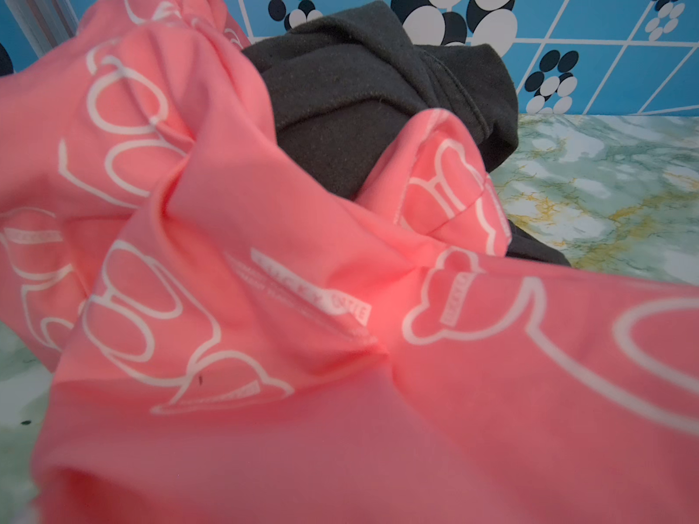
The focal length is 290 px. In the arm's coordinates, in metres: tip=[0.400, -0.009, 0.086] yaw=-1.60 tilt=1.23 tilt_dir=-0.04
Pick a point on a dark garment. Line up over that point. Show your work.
Dark garment: pixel (347, 75)
Where the gripper would land: (320, 461)
Gap right in the picture: about 0.007 m
Gap up in the picture: about 0.087 m
Picture right, in the arm's axes = (cos(yaw), sin(yaw)) = (cos(-1.60), sin(-1.60)) = (-0.029, -1.000)
Picture up, in the arm's axes = (-sin(yaw), cos(yaw)) = (1.000, -0.029)
Move = gap right * picture right + gap up * picture up = 0.007 * (-0.029, -1.000) + 0.087 * (1.000, -0.029) = (0.087, -0.010) m
New position = tip + move = (0.400, -0.009) + (0.087, -0.010) = (0.487, -0.019) m
Distance to move = sqrt(0.087^2 + (-0.010)^2) = 0.088 m
Lined up before moving (within 0.02 m)? 0.088 >= 0.02, so no
